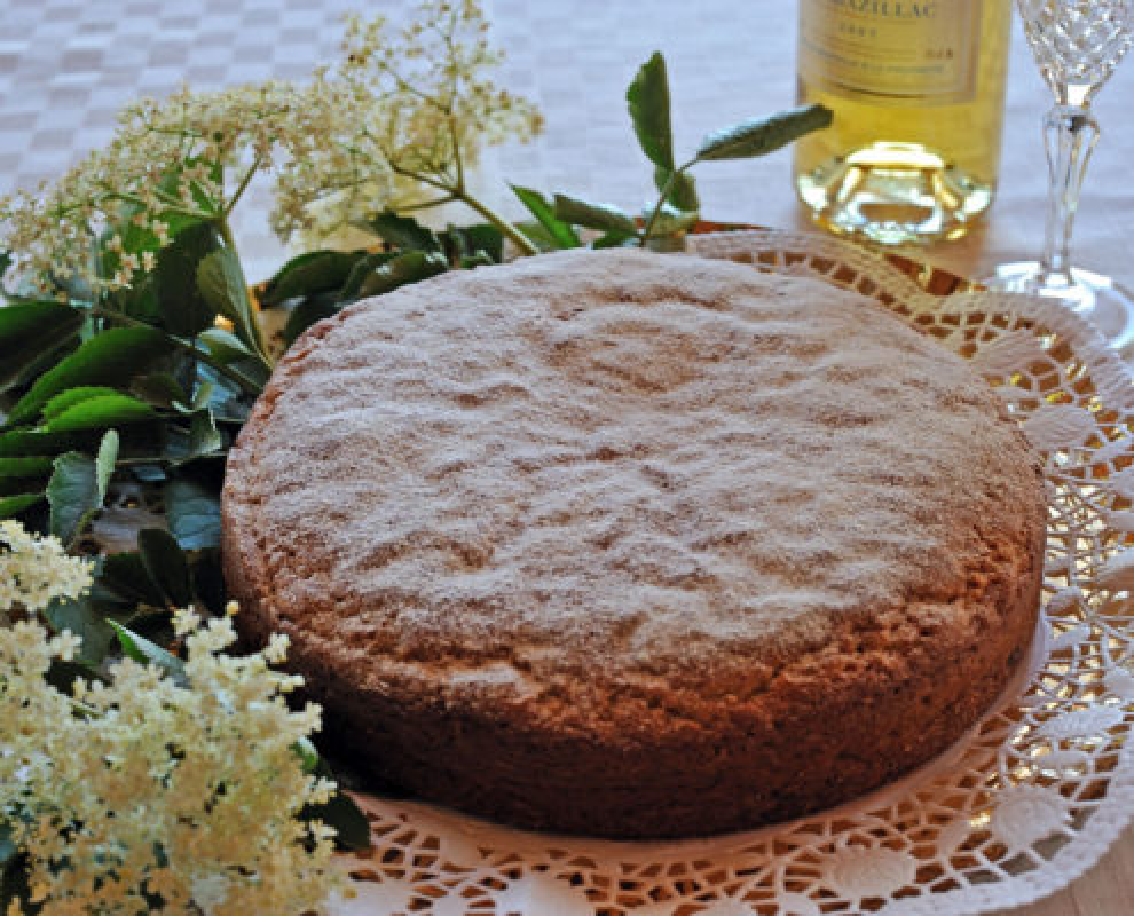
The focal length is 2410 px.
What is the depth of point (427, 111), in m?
0.921
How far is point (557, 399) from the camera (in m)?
0.795
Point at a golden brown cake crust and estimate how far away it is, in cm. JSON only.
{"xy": [638, 541], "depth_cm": 73.6}
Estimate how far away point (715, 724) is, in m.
0.700
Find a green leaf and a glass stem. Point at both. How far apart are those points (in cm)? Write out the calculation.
Green leaf: pixel (764, 133), depth ≈ 92.1 cm
Glass stem: pixel (1066, 179), depth ≈ 92.9 cm
Gap across the image ≈ 11.8 cm
Depth gap = 92.9 − 92.1 = 0.8 cm
Straight-line distance = √(gap across the image² + depth gap²) = √(11.8² + 0.8²) = 11.8 cm
